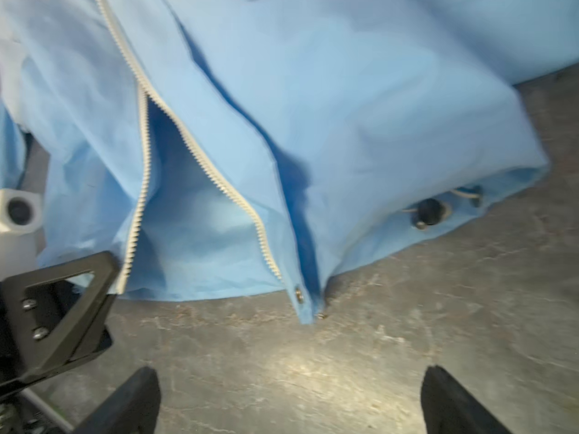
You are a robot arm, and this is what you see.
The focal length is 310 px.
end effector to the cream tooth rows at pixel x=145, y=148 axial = 6.5 inches
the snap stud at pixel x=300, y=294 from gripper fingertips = 3.7 inches
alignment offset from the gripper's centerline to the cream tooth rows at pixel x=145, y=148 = left by 4.1 inches, up by 0.8 inches
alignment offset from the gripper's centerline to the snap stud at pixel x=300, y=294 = right by 0.4 inches, down by 1.6 inches
